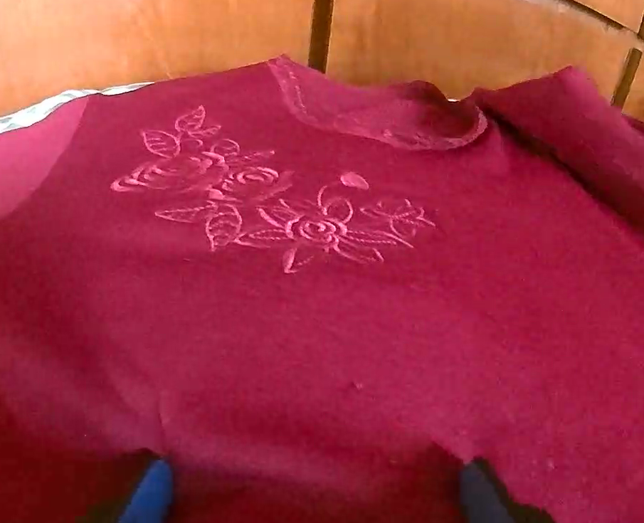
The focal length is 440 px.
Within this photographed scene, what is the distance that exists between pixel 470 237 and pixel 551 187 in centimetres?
8.9

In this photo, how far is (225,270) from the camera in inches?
5.71

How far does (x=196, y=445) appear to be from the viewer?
0.097 m

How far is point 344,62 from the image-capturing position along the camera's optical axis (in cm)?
40.9

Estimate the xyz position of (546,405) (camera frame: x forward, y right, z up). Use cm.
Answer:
(12.0, 7.2, -4.2)

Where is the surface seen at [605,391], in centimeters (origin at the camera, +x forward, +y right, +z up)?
(12.6, 10.0, -4.0)

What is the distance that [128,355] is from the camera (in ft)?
0.366

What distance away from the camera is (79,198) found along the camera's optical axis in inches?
6.60

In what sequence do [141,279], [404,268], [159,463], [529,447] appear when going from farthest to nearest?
[404,268], [141,279], [529,447], [159,463]

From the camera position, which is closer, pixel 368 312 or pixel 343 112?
pixel 368 312

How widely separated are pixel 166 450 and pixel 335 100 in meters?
0.220

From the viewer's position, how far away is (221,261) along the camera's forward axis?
148 millimetres

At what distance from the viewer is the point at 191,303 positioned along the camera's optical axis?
13.1cm

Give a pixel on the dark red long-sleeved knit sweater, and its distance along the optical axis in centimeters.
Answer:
(350, 334), 12.9 centimeters

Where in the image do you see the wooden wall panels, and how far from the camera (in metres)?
(144, 21), 0.347 metres

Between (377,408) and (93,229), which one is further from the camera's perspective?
(93,229)

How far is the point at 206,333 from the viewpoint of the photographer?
0.122 m

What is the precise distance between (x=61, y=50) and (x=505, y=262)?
0.427 meters

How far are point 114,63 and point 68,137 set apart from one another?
8.56 inches
